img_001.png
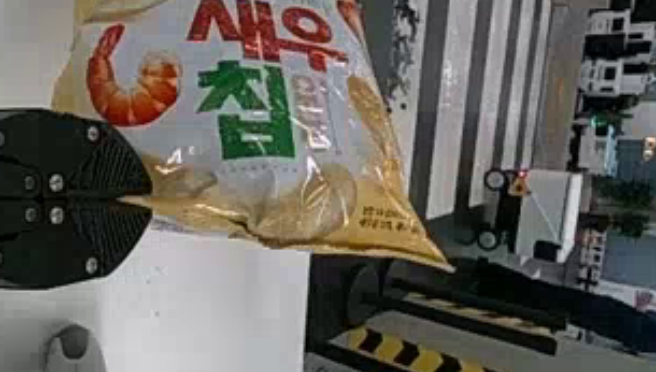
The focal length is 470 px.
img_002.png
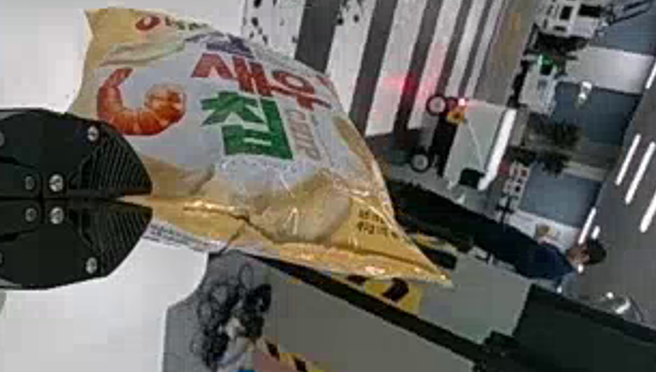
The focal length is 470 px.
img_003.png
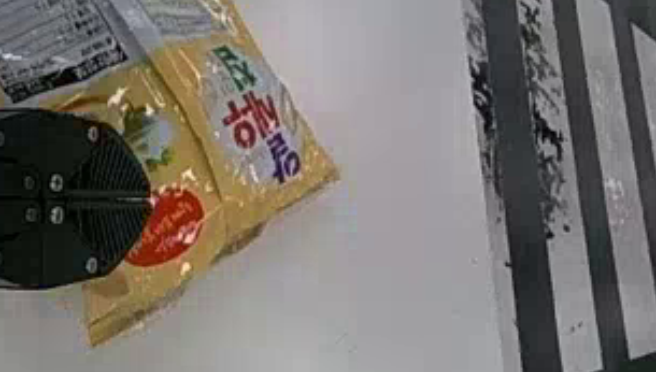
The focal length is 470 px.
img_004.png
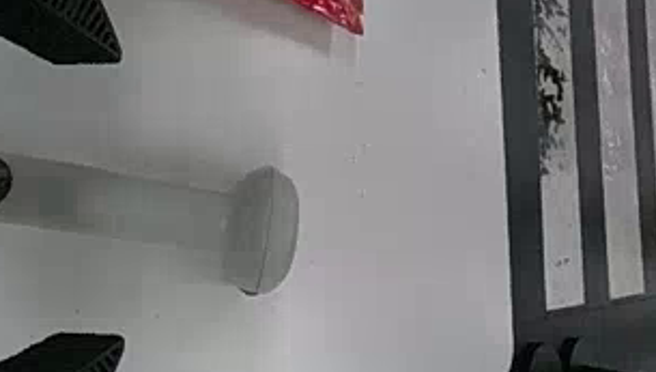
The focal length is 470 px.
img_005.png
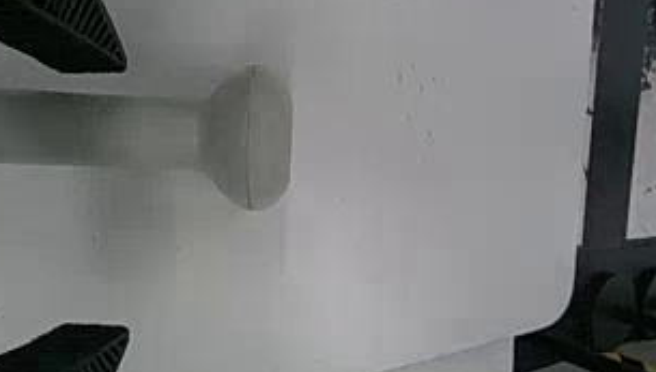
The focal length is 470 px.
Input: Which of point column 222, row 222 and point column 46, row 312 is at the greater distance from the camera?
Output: Point column 222, row 222, it's more distant.
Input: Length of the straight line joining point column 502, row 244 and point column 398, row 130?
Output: Approximately 0.15m.
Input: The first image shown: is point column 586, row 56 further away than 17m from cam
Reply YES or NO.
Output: NO
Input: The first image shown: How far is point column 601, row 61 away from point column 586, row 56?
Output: It comes to 0.36m.
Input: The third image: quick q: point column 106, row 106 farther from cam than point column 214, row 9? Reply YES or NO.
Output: NO
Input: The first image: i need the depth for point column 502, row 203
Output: It's about 4.12m away.
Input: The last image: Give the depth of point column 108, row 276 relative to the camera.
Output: Estimated at 0.23m.
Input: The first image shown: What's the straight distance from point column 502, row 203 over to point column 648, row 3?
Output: Best guess: 6.41m.
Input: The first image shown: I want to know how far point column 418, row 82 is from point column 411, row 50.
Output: Best guess: 0.19m.
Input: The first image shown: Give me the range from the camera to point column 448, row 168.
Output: Around 3.31m.
